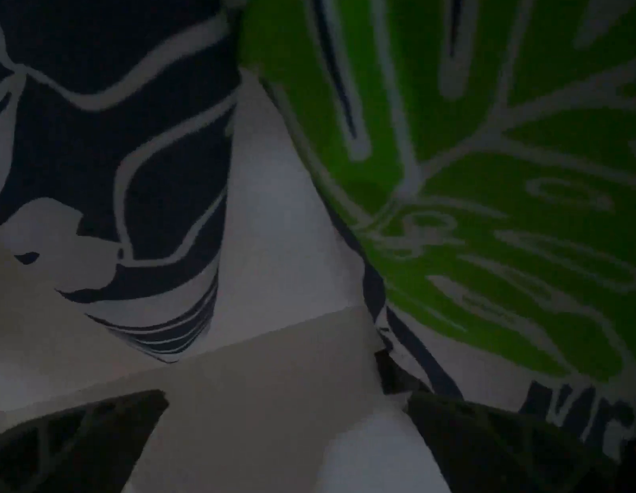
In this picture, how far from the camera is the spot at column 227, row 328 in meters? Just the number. 0.533
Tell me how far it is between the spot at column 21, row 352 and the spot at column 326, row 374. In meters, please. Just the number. 0.417
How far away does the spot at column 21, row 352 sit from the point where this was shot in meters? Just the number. 0.456
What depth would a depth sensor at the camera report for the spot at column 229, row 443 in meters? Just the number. 0.450
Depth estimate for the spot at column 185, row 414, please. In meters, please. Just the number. 0.488
